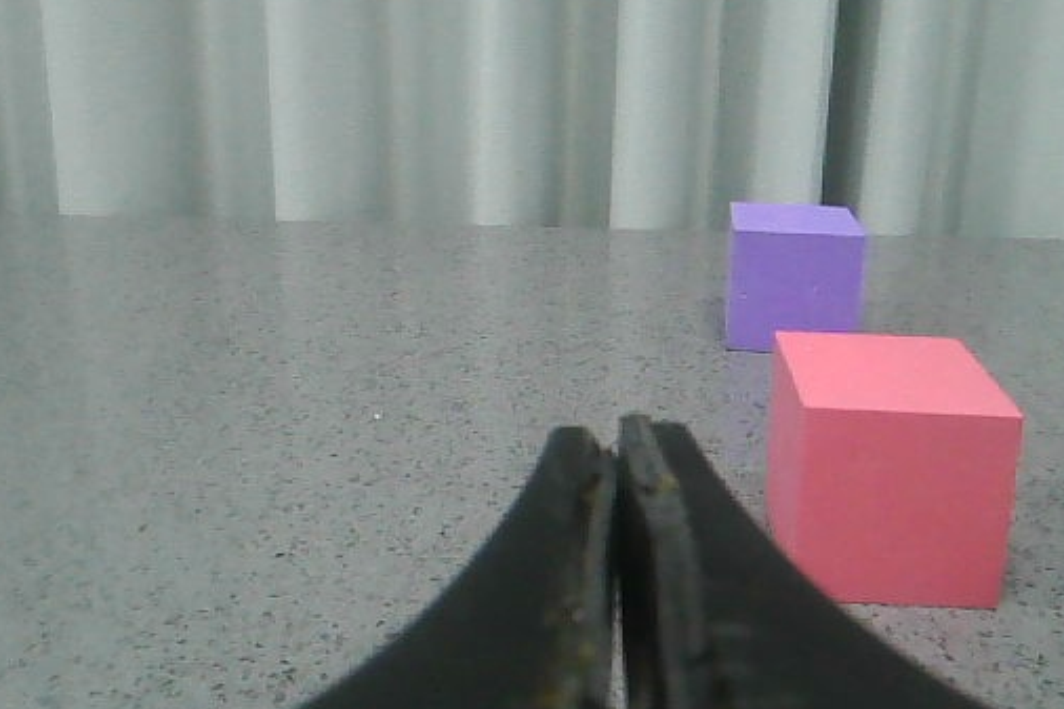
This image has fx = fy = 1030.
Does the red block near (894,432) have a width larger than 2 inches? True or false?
true
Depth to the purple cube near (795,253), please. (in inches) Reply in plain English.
In camera coordinates, the purple cube near (795,253) has a depth of 19 inches.
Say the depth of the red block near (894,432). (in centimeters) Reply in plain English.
From the lens, the red block near (894,432) is about 28 centimeters away.
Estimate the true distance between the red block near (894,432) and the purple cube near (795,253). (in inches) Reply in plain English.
The straight-line distance between the red block near (894,432) and the purple cube near (795,253) is 8 inches.
